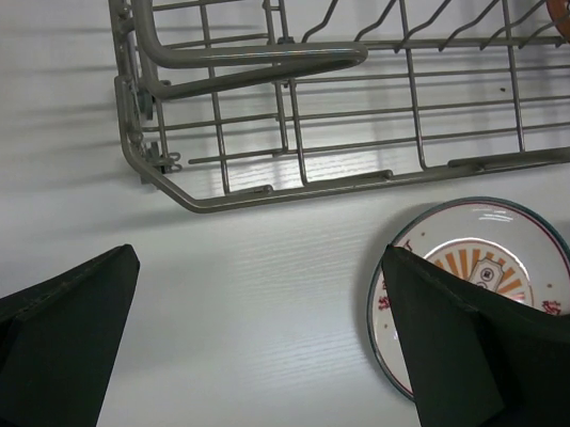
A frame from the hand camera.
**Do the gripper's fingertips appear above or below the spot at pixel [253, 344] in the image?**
Above

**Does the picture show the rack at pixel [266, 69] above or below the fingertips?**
Above

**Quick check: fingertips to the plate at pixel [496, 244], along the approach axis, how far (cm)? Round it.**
14 cm

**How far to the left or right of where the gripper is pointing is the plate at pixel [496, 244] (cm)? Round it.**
Right by 22 cm

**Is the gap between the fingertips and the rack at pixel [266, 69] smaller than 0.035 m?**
No

